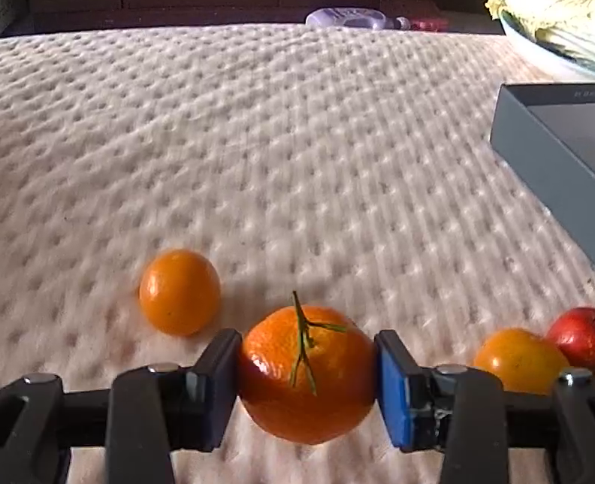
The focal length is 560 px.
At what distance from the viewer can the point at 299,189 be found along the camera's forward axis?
29.9cm

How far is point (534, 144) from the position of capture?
11.52 inches

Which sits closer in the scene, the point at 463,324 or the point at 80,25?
the point at 463,324

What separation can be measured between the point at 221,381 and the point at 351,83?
1.044 ft

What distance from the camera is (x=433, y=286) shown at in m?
0.247

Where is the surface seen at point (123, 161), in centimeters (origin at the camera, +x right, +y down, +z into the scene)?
(-10.0, -4.5, 30.9)

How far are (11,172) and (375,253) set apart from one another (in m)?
0.211

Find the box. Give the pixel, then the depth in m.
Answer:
(572, 169), 0.262 m

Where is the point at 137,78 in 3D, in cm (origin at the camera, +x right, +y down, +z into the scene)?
(-11.9, -12.0, 39.2)

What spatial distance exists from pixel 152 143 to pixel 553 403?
0.928 ft

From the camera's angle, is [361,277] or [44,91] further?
[44,91]

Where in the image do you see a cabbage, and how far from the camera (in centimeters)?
[587, 20], 41.3 centimeters

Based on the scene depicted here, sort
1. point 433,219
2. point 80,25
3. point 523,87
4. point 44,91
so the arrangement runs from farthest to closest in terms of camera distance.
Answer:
point 80,25 > point 44,91 > point 523,87 > point 433,219

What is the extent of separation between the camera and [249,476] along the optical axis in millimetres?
176

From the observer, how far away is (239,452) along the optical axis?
0.598ft

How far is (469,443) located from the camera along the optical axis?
7.9 cm

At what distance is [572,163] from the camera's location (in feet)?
0.851

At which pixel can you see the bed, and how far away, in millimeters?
(234, 161), 316 millimeters

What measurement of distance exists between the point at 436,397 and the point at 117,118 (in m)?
0.300

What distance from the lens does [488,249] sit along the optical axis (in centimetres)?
26.6

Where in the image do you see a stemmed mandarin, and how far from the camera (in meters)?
(307,374), 0.132 meters
